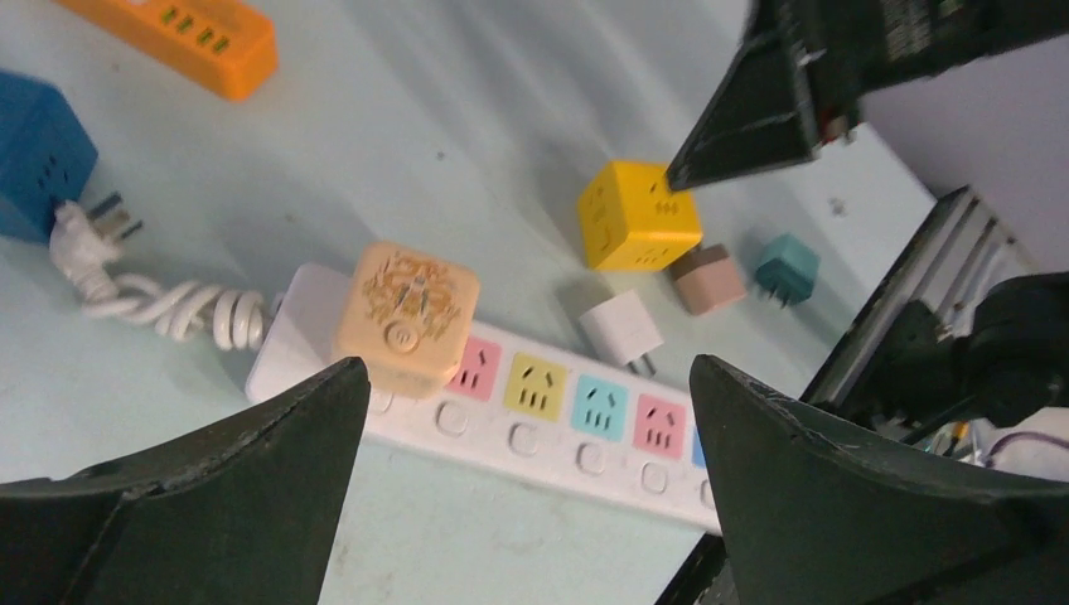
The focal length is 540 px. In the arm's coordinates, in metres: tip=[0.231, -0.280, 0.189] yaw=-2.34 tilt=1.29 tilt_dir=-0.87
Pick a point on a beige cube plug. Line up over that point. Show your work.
Beige cube plug: at (414, 293)
Going straight down, the gripper lands at: (431, 443)
Offset right in the picture: about -0.022 m
Offset up in the picture: about 0.058 m
Picture right, in the arm's axes = (cos(yaw), sin(yaw)) = (cos(-2.34), sin(-2.34)) = (-0.696, -0.718)
Picture up, in the arm's axes = (-sin(yaw), cos(yaw)) = (0.718, -0.696)
Move = offset right * picture right + offset up * picture up = -0.022 * (-0.696, -0.718) + 0.058 * (0.718, -0.696) = (0.057, -0.025) m
New position = tip + move = (0.231, -0.280) + (0.057, -0.025) = (0.288, -0.305) m
Distance to move = sqrt(0.057^2 + (-0.025)^2) = 0.062 m
Lined up already (within 0.02 m)? 0.062 >= 0.02, so no
